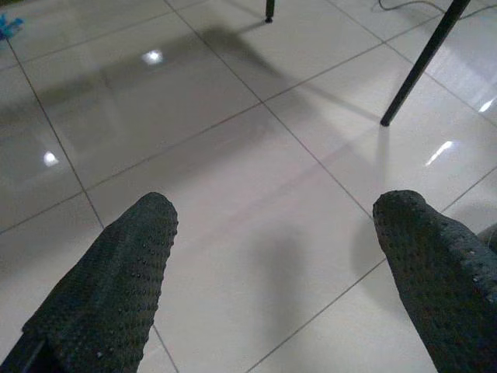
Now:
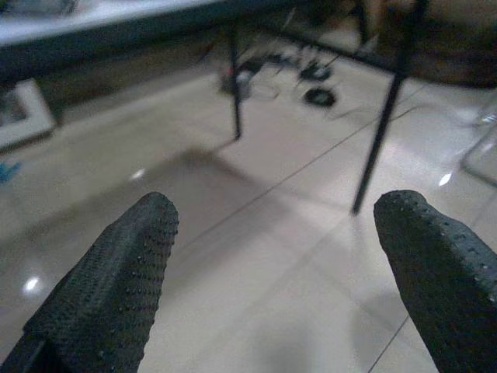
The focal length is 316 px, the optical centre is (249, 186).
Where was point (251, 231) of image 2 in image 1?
[269, 127]
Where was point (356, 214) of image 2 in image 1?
[386, 124]
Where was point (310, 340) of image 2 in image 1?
[313, 243]
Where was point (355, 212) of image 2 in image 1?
[385, 123]
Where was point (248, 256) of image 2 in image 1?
[263, 154]
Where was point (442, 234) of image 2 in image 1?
on the gripper
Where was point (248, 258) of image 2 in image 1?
[262, 155]
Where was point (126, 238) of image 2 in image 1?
on the gripper
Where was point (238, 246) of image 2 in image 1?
[253, 142]
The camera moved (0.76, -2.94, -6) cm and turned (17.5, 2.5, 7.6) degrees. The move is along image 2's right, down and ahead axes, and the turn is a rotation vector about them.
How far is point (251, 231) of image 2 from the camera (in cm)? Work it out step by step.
Match in image 1: (269, 127)
Lens distortion: small
Without the rotation = (269, 127) rotated by (-17.5, -2.5, -7.6) degrees = (253, 223)
Parallax in y = 223 - 231 = -8 px, too small to triangulate
Depth by eye ≈ 96.8 cm
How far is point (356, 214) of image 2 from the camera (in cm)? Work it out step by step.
Match in image 1: (386, 124)
Lens distortion: small
Without the rotation = (386, 124) rotated by (-17.5, -2.5, -7.6) degrees = (365, 205)
Parallax in x = 365 - 356 = 9 px, too small to triangulate
Depth by eye ≈ 101.2 cm
